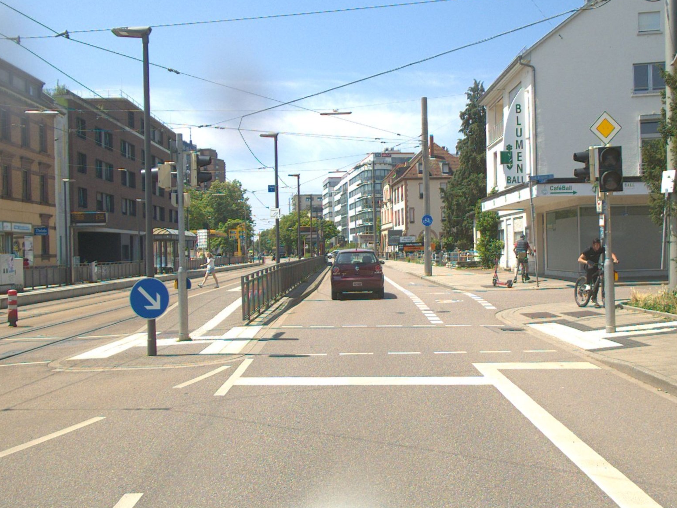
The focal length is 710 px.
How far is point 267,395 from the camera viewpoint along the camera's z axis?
7646 mm

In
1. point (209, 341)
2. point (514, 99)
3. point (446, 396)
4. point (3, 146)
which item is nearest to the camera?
point (446, 396)

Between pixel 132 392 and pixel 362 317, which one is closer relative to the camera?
pixel 132 392

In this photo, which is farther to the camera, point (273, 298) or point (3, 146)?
point (3, 146)

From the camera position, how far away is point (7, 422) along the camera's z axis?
679 centimetres

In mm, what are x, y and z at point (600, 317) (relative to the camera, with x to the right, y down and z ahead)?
(5296, 1224, 14156)

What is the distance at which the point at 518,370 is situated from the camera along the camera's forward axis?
9.03m

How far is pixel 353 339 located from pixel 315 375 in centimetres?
337

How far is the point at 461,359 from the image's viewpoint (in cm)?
989

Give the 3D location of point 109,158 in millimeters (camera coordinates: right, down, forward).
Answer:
(-22444, -8879, 70754)

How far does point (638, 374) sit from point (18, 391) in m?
7.36

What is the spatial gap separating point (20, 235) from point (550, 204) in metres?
38.1

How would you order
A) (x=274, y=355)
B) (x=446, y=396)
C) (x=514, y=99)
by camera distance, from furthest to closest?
(x=514, y=99) → (x=274, y=355) → (x=446, y=396)

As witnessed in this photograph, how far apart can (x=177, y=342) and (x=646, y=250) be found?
21.1 metres

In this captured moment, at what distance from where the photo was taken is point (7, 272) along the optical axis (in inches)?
1076

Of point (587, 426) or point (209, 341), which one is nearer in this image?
point (587, 426)

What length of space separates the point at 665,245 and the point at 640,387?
8.02 metres

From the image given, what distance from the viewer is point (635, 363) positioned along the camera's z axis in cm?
881

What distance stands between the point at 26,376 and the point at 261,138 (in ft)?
43.0

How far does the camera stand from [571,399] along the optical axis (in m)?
7.28

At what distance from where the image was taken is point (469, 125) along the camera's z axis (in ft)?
215

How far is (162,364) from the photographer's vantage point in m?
10.1

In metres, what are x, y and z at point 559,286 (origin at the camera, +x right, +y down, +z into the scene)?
(7.80, 1.10, 24.79)
